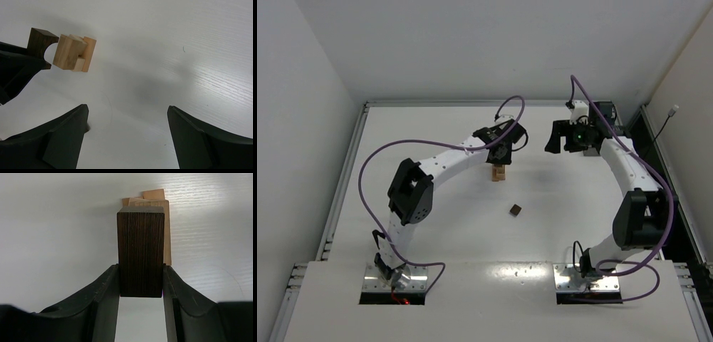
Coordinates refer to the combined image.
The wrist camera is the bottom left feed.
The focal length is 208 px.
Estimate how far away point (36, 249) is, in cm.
26.3
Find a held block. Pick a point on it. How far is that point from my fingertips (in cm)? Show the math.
Where the fingertips would meet: pixel (141, 269), depth ≈ 14.9 cm
Held block: pixel (141, 251), depth ≈ 13.6 cm
Forward = object depth − fingertip depth = 13.6 − 14.9 = -1.3 cm
Right of the fingertips ≈ 0.1 cm
Down from the fingertips ≈ -1.3 cm
Distance = √(forward² + right² + down²) = √((-1.3)² + 0.1² + (-1.3)²) = 1.8 cm
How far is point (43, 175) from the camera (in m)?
0.24
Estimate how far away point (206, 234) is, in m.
0.26
